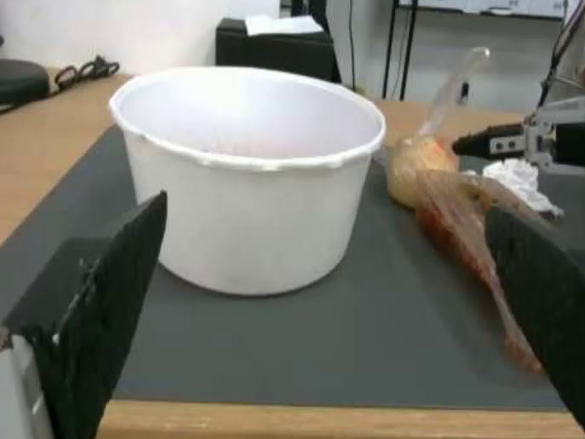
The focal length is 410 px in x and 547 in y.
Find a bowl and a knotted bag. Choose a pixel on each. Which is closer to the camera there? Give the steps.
Bowl: pixel (250, 175), depth ~ 27.0 cm
Knotted bag: pixel (416, 166), depth ~ 44.7 cm
Depths: 27.0 < 44.7
Answer: bowl
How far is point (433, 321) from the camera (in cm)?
32.1
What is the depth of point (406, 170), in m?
0.451
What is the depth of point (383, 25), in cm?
289.9
